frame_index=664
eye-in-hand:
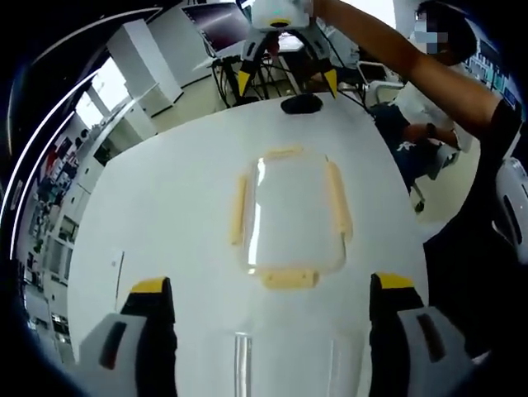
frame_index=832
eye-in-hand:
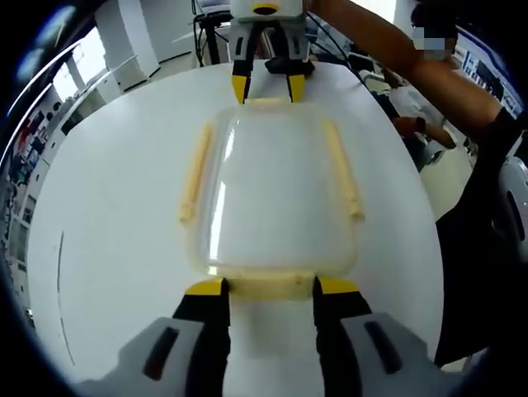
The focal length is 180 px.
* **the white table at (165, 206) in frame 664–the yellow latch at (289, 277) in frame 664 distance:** 28.1 centimeters
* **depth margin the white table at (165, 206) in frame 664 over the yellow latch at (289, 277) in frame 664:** 12.4 centimeters
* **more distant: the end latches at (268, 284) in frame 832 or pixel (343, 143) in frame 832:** pixel (343, 143) in frame 832
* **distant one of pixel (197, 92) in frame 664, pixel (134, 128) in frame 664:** pixel (197, 92) in frame 664
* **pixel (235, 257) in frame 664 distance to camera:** 22.9 centimeters
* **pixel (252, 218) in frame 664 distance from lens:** 25.3 centimeters
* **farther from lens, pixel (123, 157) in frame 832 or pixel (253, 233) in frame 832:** pixel (123, 157) in frame 832
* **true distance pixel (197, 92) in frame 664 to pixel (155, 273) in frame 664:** 388.0 centimeters
